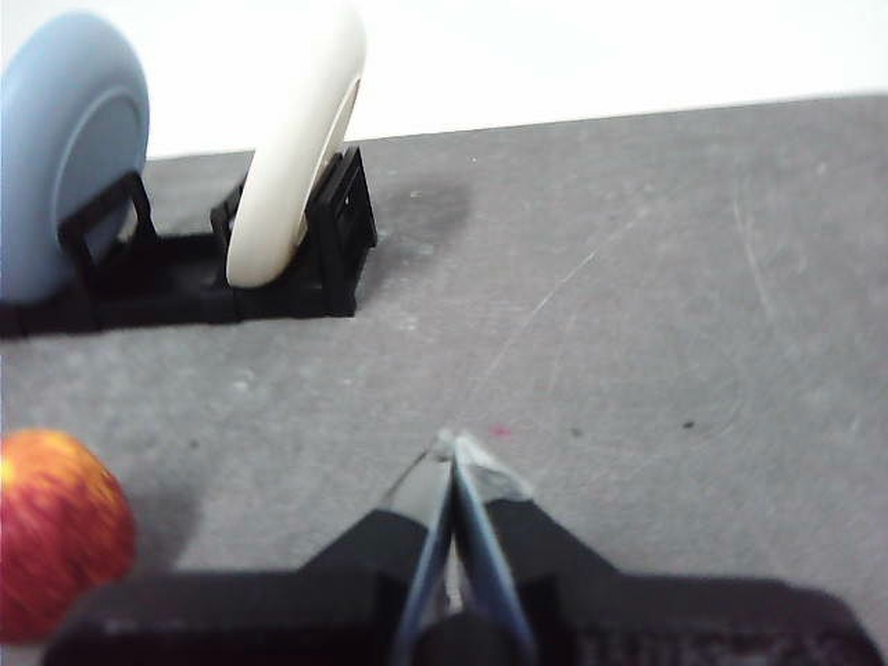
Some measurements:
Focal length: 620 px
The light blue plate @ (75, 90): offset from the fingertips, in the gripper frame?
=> left by 22.9 cm; up by 7.1 cm; forward by 29.2 cm
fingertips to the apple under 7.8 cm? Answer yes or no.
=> no
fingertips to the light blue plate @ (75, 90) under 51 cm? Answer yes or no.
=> yes
